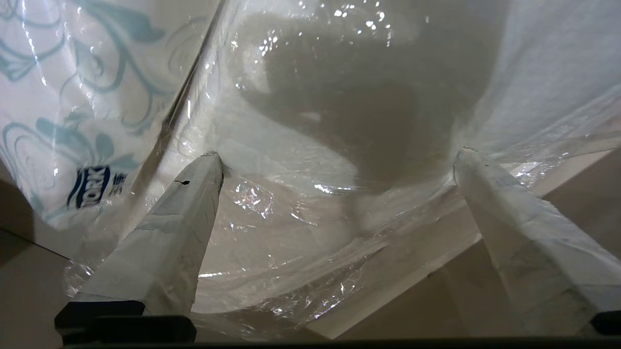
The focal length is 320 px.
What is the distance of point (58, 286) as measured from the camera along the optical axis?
23.6 centimetres

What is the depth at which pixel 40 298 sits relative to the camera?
22.6 centimetres

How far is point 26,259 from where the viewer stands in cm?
23.6
